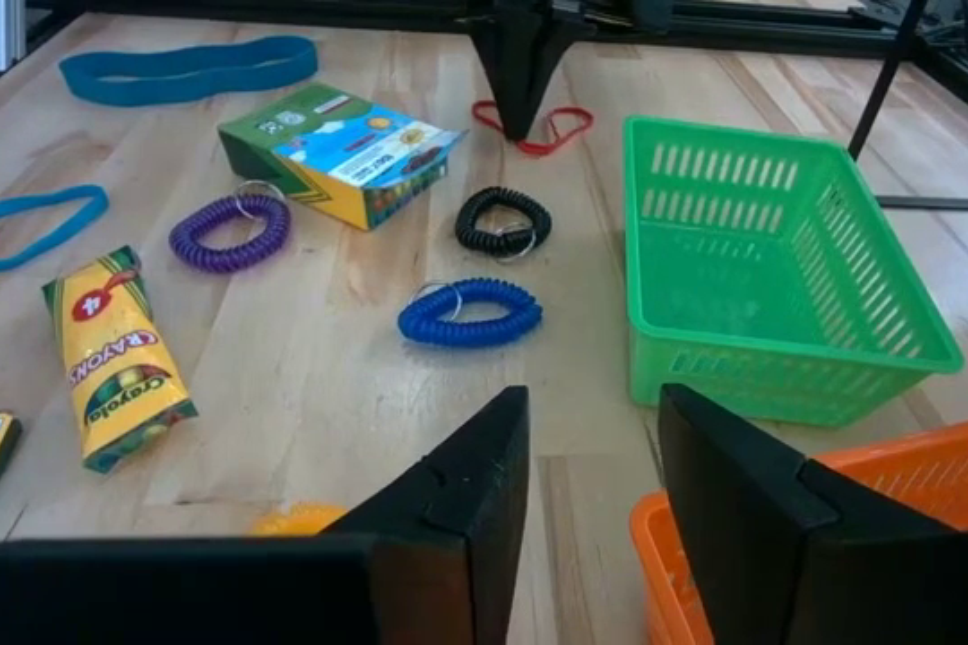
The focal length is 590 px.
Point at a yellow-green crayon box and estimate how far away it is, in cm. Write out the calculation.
Pixel: (348, 154)
Edges: (234, 120), (430, 186)
Size in the image = √((430 − 234)² + (186 − 120)²) = 207 px
Real size ≈ 10.7 cm
Depth = focal length × real size ÷ size in the image = 590 × 10.7 ÷ 207 = 30.5 cm
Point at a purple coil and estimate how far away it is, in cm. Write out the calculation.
Pixel: (221, 260)
Edges: (181, 259), (285, 207)
Size in the image = √((285 − 181)² + (259 − 207)²) = 116 px
Real size ≈ 5.3 cm
Depth = focal length × real size ÷ size in the image = 590 × 5.3 ÷ 116 = 27.0 cm
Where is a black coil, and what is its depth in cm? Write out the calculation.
Pixel: (504, 244)
Edges: (459, 209), (545, 236)
Size in the image = √((545 − 459)² + (236 − 209)²) = 90 px
Real size ≈ 4.7 cm
Depth = focal length × real size ÷ size in the image = 590 × 4.7 ÷ 90 = 30.8 cm
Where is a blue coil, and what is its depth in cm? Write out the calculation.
Pixel: (495, 332)
Edges: (402, 312), (540, 312)
Size in the image = 540 − 402 = 138 px
Real size ≈ 5.9 cm
Depth = focal length × real size ÷ size in the image = 590 × 5.9 ÷ 138 = 25.2 cm
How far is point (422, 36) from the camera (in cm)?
48.3
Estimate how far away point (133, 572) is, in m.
0.04
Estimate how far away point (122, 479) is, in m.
0.19
